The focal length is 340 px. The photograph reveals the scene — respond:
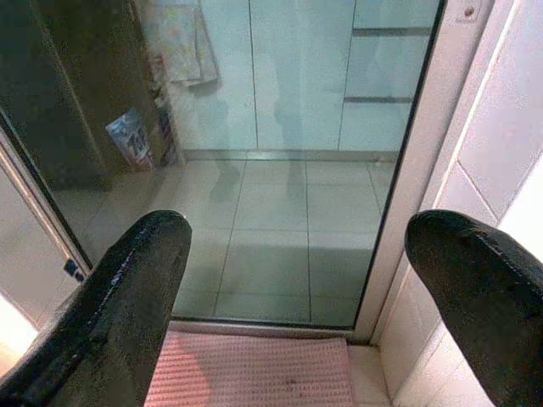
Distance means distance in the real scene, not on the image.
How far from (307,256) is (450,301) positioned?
2.346 ft

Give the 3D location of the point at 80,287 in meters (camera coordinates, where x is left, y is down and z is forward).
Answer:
(0.036, 0.016, 0.064)

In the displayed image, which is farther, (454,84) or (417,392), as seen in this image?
(417,392)

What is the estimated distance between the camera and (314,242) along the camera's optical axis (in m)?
0.768

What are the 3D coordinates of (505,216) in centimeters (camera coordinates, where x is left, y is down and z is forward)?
(-24.4, 1.8, 35.8)

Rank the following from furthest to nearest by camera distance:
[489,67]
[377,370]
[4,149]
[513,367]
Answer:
[377,370] > [4,149] > [489,67] > [513,367]

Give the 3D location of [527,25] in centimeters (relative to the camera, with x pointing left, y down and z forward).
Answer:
(-24.3, -16.6, 32.7)

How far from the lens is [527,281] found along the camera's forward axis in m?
0.061

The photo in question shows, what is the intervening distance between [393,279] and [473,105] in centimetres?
39.6

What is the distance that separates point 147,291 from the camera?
0.071 m

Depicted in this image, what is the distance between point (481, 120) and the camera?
0.396 m

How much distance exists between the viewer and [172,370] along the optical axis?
2.543ft

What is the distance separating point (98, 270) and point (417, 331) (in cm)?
65.2

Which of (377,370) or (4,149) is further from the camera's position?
(377,370)

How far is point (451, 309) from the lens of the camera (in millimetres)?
83

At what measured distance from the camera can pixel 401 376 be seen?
2.228 feet

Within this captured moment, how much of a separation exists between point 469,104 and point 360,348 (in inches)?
24.77

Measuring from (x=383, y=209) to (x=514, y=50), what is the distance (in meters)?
0.314

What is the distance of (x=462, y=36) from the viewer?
39.3 cm

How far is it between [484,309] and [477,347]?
1.0 cm

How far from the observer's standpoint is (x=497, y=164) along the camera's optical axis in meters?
0.367

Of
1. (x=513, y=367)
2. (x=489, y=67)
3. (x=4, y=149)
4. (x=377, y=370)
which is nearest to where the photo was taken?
(x=513, y=367)

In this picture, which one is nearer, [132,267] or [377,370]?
[132,267]
